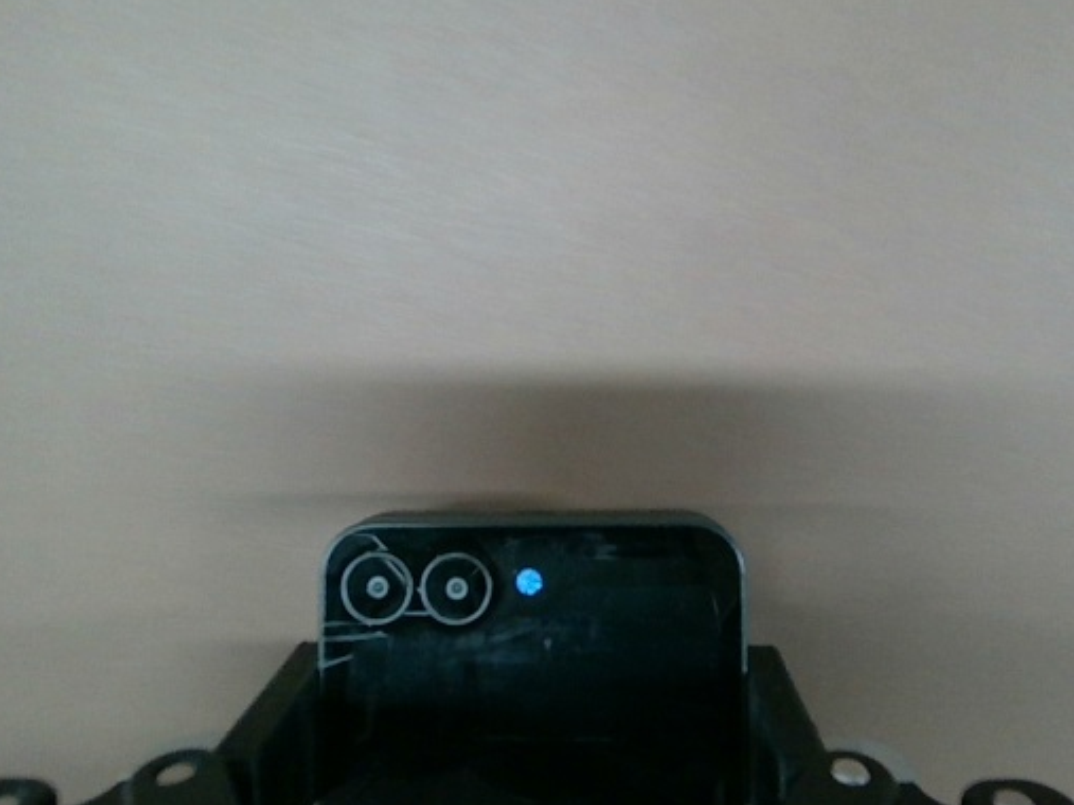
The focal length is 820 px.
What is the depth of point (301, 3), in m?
0.170
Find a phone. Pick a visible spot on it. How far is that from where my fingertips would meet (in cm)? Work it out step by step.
Where the fingertips would meet: at (537, 675), depth ~ 16.4 cm
Phone: at (532, 674), depth ~ 13.2 cm
Ahead = object depth - fingertip depth = 13.2 - 16.4 = -3.2 cm
Right of the fingertips ~ 0.1 cm
Down from the fingertips ~ -1.2 cm
Straight-line distance = sqrt(ahead**2 + right**2 + down**2) = sqrt((-3.2)**2 + 0.1**2 + (-1.2)**2) = 3.4 cm
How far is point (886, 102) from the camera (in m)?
0.178
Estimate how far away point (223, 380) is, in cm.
17.6
